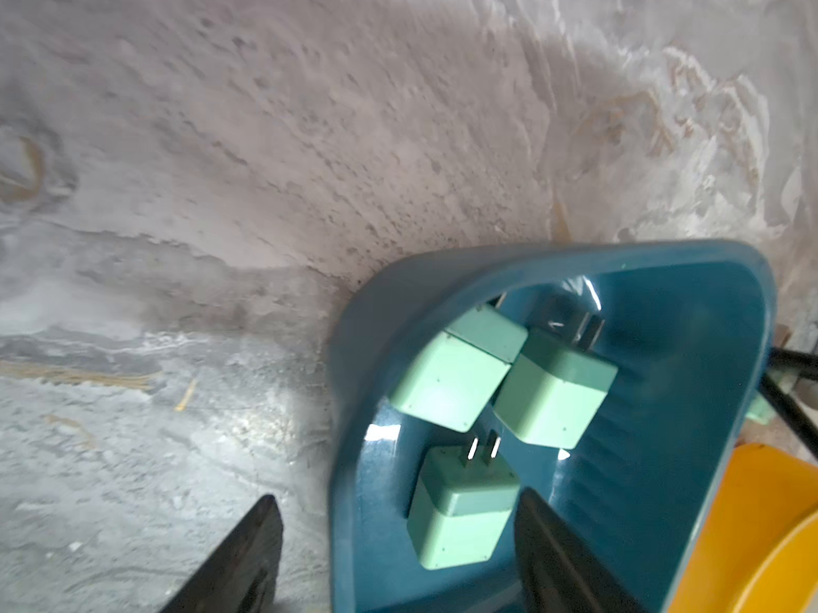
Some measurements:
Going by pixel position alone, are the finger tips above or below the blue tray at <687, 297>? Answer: below
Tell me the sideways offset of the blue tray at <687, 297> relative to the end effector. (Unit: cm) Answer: 11.5 cm right
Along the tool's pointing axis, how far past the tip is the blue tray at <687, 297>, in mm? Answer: around 63 mm
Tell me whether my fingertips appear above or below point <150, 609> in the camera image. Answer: above
